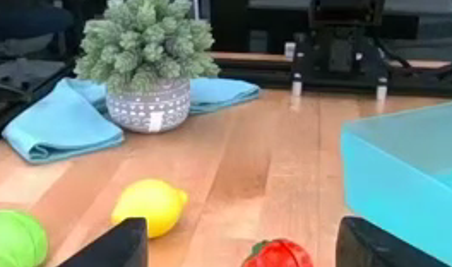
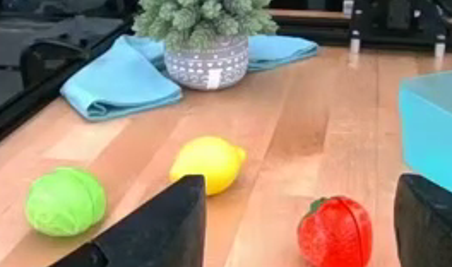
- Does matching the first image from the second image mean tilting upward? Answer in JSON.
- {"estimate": "yes"}
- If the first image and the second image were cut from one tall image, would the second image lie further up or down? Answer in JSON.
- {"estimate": "down"}
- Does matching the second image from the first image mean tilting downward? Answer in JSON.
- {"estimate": "yes"}
